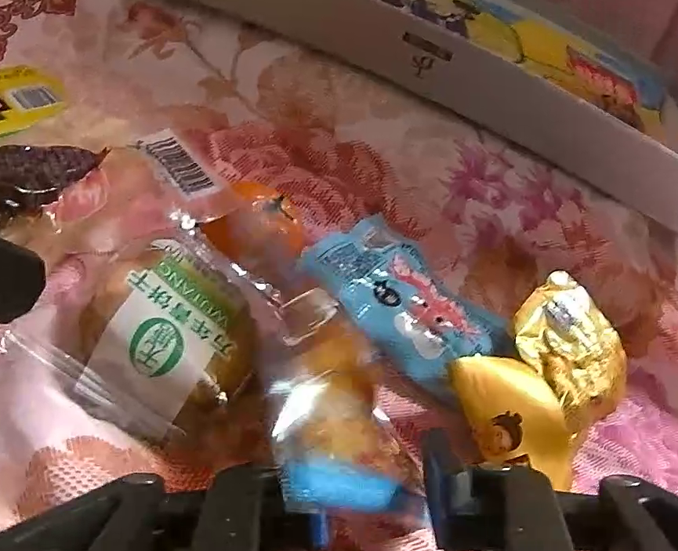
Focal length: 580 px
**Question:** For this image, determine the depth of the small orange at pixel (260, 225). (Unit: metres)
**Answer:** 0.180 meters

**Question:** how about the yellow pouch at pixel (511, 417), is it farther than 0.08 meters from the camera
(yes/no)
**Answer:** Yes

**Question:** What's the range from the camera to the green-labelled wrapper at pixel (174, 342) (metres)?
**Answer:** 0.139 meters

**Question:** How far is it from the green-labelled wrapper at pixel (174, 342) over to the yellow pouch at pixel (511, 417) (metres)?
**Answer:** 0.102 meters

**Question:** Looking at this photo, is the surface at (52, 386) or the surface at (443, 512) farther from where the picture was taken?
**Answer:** The surface at (52, 386)

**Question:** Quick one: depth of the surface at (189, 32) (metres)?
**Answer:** 0.280 meters

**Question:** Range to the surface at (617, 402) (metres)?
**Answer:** 0.222 meters

